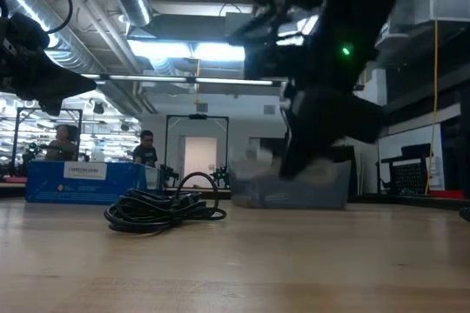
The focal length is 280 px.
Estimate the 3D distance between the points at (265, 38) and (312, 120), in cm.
8.5
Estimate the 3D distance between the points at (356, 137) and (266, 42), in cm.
10.6
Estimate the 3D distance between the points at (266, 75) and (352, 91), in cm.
8.2
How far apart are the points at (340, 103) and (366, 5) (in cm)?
10.3
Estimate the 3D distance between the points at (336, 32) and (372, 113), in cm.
9.2
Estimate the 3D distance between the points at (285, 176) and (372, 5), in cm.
17.1
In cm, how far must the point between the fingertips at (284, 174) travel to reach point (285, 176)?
1.0
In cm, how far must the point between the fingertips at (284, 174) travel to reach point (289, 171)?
1.4
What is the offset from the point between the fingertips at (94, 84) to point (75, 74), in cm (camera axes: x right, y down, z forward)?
-2.2, -1.2, -1.3
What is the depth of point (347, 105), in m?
0.20
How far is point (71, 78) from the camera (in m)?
0.40
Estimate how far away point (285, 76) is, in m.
0.26
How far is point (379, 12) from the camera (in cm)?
23.7
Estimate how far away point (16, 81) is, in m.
0.38
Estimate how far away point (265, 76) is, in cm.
26.2
